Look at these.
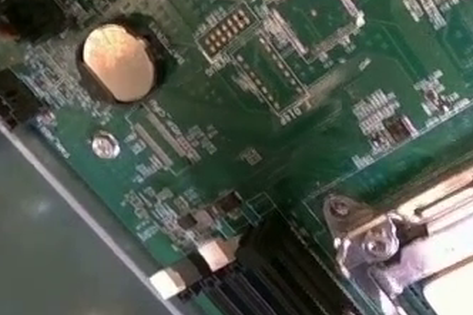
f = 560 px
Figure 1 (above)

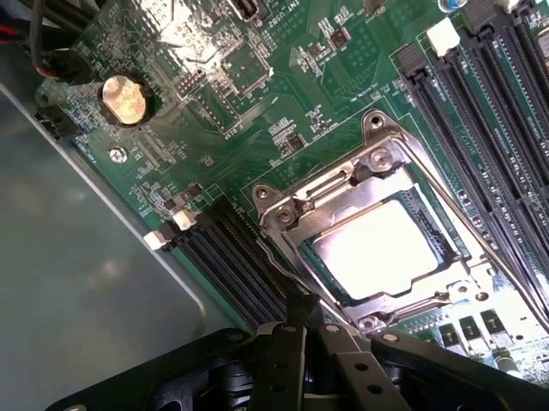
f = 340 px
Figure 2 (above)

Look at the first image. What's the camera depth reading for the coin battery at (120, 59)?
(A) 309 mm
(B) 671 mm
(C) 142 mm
(C) 142 mm
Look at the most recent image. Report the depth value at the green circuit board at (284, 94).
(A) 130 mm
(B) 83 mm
(A) 130 mm
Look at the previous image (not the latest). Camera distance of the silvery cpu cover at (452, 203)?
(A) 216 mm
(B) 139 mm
(B) 139 mm
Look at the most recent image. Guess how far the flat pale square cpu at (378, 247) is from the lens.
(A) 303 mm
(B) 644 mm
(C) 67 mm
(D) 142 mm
(D) 142 mm
